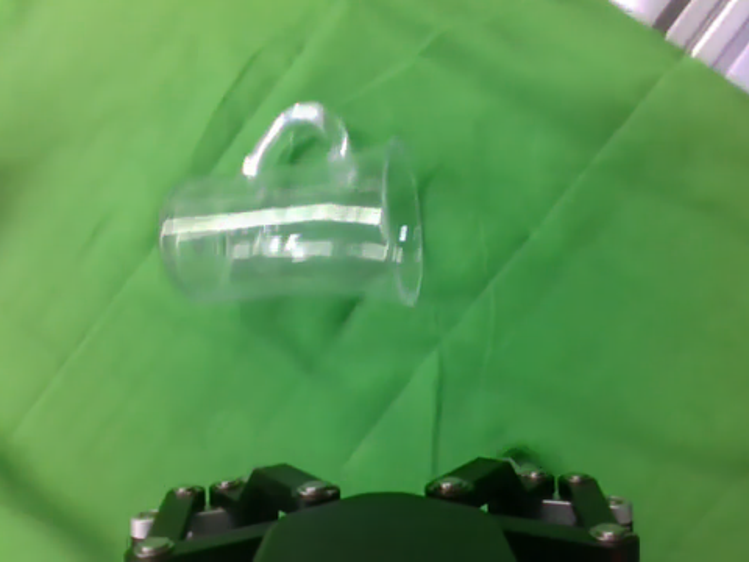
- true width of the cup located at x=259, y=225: 6.0 in.
